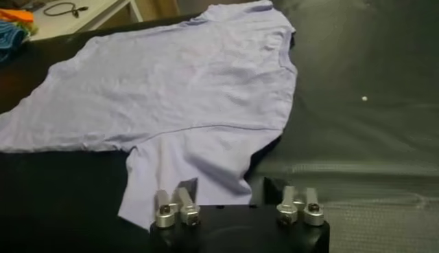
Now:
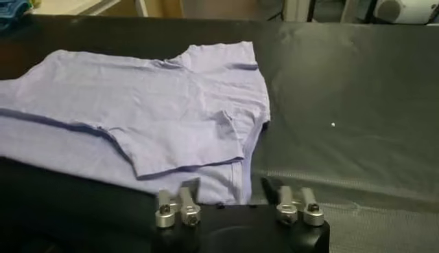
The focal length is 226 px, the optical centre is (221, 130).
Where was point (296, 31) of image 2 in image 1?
[301, 5]
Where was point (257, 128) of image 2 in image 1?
moved
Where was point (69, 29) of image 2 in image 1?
[65, 47]
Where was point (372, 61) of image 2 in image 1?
[398, 19]
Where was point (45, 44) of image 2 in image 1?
[43, 65]
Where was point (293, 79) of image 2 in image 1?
[305, 55]
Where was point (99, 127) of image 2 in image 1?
moved
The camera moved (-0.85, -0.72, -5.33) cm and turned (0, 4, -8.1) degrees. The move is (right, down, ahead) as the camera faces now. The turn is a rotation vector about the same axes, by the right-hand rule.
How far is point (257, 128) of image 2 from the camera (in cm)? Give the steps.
Match in image 1: it moved, so can't triangulate
Depth ≈ 35.2 cm
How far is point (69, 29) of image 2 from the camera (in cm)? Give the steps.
Match in image 1: (65, 47)
Lens distortion: small
Corrected for the turn = (65, 47) rotated by (0, -4, 8.1) degrees = (55, 19)
Disparity in x = 55 - 69 = -14 px
Pixels from centre = 55 - 221 = -166 px
Depth = (focal length * move right - pixels from centre * move ahead) / disparity = (226 * (-0.85) - (-166) * (-5.33)) / (-14) = (-192.1 - 884.78) / (-14) = -1076.88 / (-14) = 76.9 cm
